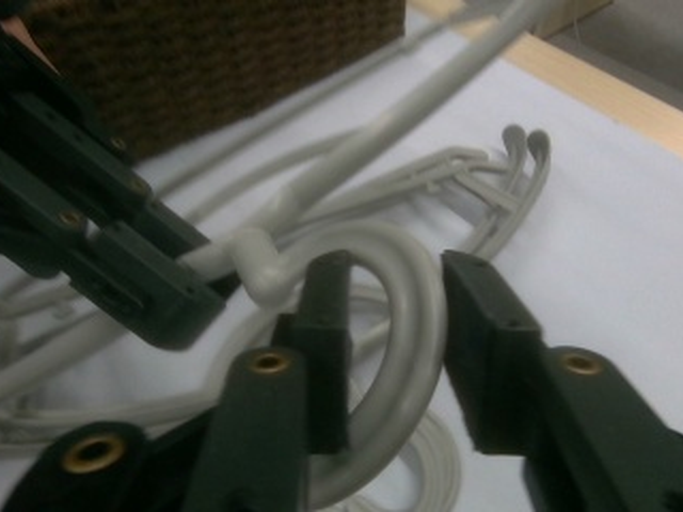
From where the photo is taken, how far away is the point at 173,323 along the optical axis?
0.130 meters

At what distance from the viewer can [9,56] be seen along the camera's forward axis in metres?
0.145

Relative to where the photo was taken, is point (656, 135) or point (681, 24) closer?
point (656, 135)

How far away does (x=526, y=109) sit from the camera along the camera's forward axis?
0.391 meters

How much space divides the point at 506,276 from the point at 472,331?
23.0cm

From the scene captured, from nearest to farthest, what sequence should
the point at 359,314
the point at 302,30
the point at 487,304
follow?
the point at 487,304 → the point at 359,314 → the point at 302,30

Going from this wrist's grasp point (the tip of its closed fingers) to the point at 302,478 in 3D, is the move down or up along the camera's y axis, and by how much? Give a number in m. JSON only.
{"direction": "down", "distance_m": 0.017}

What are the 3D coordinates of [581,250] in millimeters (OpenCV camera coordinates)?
(160, -4, 304)

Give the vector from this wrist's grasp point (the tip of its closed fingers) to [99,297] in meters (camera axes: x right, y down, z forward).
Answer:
(-0.075, 0.004, 0.011)

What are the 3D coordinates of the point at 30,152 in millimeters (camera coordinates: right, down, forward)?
(-97, -32, 146)

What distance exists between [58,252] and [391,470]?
7.07 inches

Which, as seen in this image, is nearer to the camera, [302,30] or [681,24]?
[302,30]

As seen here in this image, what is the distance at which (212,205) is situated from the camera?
323 millimetres

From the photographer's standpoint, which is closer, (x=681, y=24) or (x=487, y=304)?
(x=487, y=304)

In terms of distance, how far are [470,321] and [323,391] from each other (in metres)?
0.027

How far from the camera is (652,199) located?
1.087 ft

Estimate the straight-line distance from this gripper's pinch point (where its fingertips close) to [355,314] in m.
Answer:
0.165

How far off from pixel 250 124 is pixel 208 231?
0.366 feet

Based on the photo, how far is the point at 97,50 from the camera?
27.7cm

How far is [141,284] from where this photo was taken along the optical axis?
0.120 meters

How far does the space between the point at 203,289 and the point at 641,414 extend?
10.8 cm

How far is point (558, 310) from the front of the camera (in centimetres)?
27.7

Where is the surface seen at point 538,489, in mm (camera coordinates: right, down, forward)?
(28, 33, 64)

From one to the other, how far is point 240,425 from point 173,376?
0.710 ft

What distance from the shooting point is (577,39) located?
5.231ft

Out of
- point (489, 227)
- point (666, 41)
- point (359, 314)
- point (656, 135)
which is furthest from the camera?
point (666, 41)

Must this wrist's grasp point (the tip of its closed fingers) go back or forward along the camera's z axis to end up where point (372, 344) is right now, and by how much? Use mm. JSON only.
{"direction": "forward", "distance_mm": 147}
